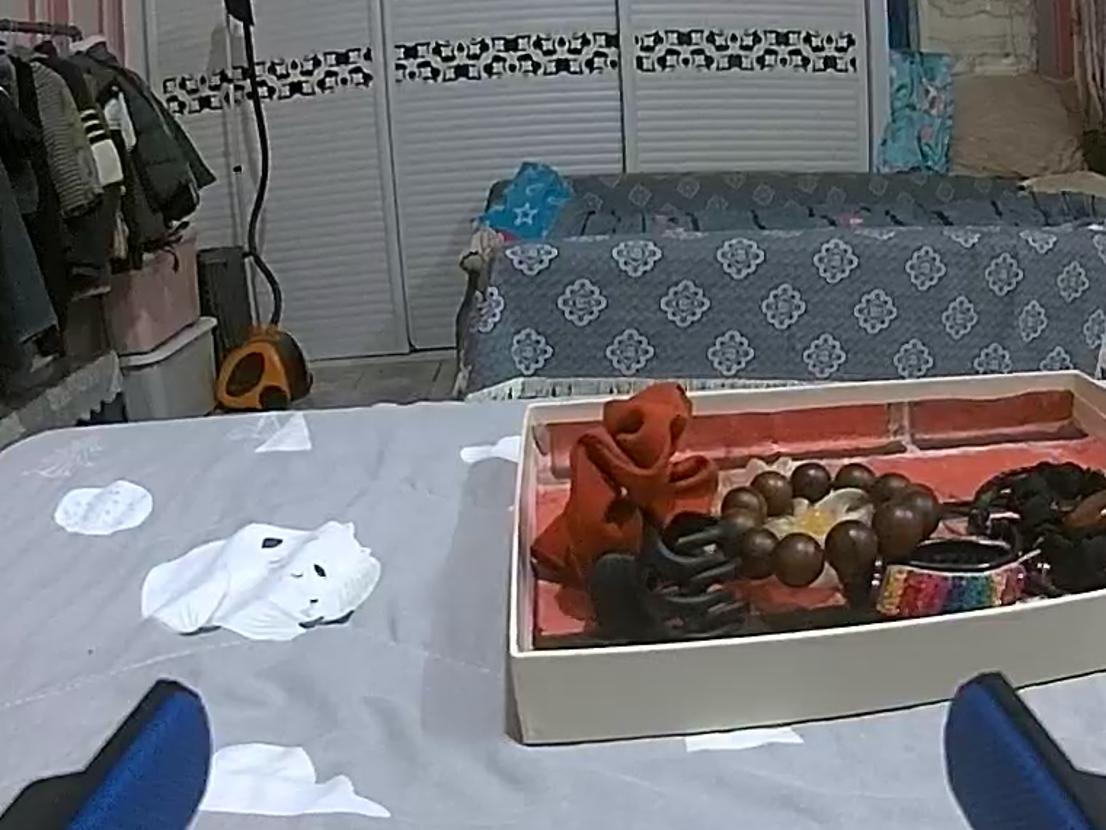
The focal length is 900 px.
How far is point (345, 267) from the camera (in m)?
3.50
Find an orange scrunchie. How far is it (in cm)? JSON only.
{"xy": [630, 471], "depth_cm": 31.7}
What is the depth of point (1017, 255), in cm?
154.7
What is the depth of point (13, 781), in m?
0.23
